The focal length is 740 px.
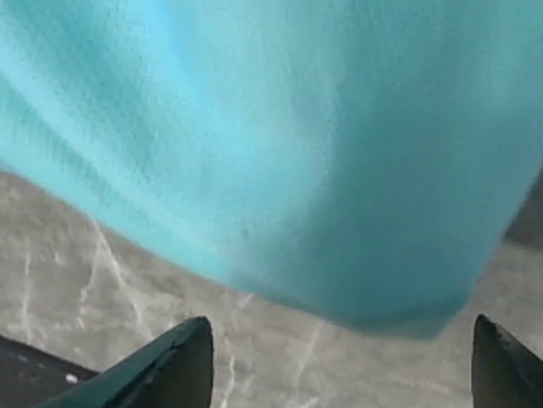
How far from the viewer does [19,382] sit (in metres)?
0.317

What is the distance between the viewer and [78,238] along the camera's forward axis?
24.4 centimetres

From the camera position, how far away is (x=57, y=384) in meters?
0.303

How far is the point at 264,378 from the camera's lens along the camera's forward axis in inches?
9.11

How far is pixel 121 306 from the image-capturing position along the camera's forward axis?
0.252 m

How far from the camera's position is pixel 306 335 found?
210 mm

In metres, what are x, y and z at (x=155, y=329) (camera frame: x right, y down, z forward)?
(-0.038, 0.041, 0.248)

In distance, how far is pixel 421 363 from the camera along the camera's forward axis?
19.2cm

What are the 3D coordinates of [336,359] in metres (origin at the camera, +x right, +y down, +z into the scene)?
(0.019, 0.044, 0.209)

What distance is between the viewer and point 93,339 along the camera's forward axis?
27.2cm

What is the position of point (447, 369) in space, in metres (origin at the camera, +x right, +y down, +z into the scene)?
(0.046, 0.043, 0.188)

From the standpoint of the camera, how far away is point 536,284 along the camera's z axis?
0.160 m
